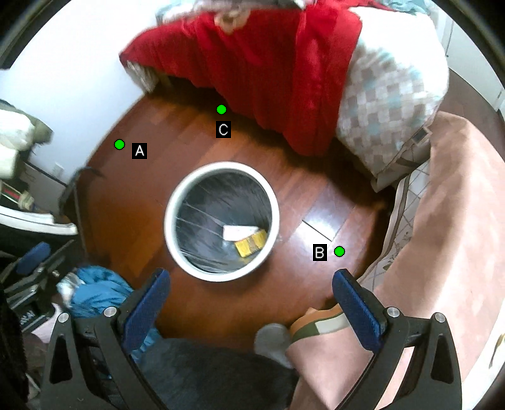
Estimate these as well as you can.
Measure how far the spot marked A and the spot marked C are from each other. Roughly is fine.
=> about 746 mm
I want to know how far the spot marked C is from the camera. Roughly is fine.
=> about 870 mm
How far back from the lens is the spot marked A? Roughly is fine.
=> about 1025 mm
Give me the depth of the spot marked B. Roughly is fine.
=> about 562 mm
